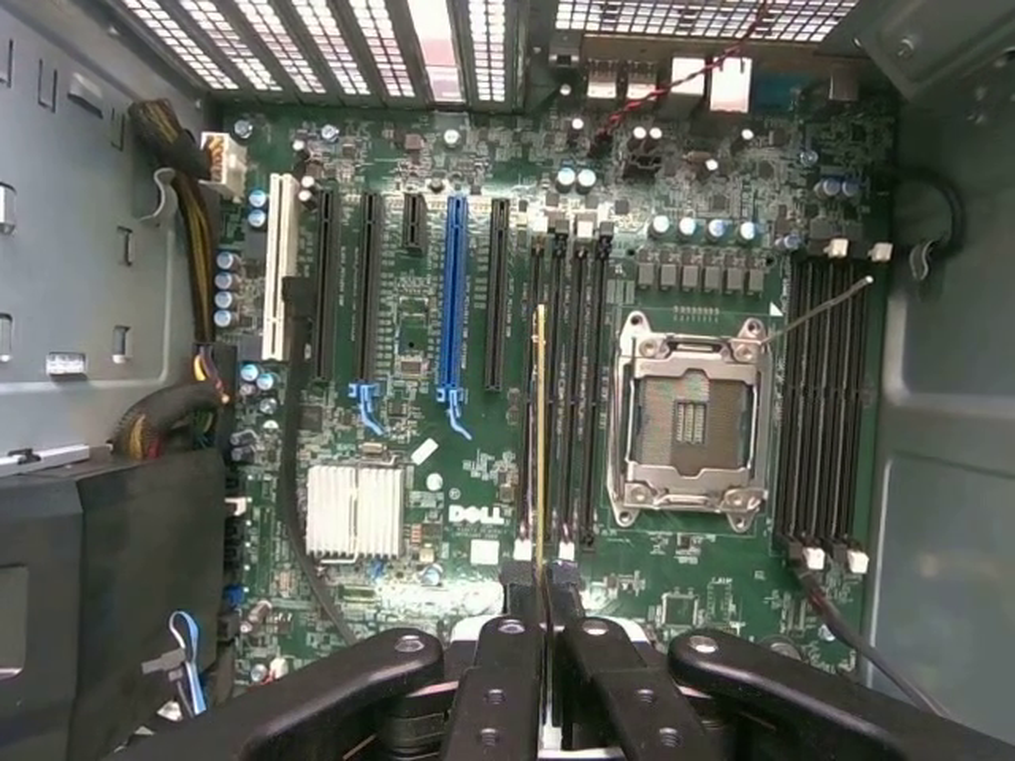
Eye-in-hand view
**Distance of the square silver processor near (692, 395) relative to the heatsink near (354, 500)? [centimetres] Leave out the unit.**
16.9

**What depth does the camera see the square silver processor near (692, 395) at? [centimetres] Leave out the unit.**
29.8

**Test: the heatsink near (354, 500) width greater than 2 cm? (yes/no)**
Yes.

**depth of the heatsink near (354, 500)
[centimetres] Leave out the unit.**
29.8

